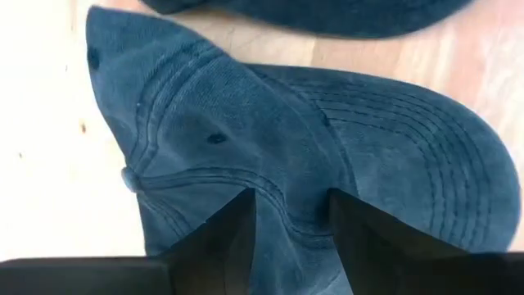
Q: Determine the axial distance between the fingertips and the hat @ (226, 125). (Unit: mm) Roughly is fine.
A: 14 millimetres
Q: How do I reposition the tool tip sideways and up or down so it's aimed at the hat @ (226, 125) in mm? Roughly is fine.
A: left 26 millimetres, up 26 millimetres
